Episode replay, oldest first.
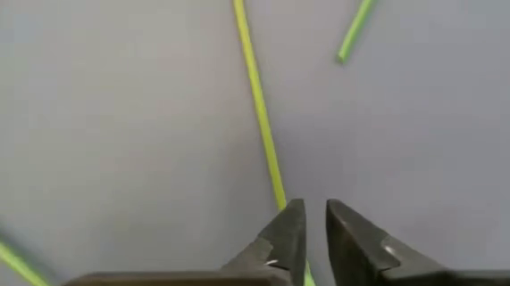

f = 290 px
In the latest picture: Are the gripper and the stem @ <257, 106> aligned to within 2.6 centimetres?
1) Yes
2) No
2) No
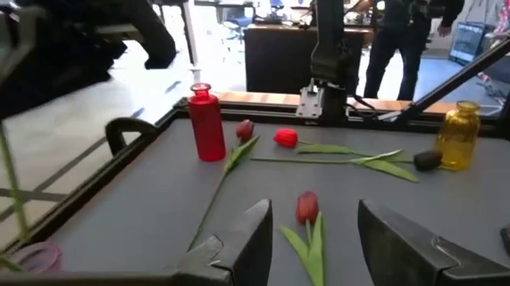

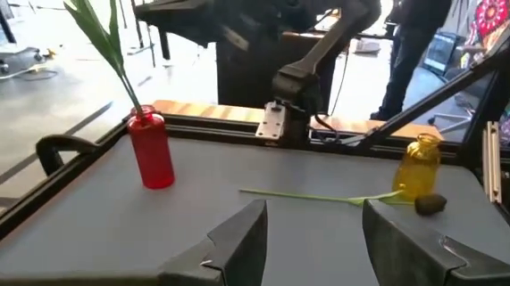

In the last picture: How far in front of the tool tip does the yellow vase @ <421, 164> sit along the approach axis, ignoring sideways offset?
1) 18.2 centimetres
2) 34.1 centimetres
2) 34.1 centimetres
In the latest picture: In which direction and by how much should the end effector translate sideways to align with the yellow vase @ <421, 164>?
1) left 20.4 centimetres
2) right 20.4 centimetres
2) right 20.4 centimetres
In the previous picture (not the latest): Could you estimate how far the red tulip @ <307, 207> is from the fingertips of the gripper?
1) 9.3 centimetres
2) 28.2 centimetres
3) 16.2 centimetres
2) 28.2 centimetres
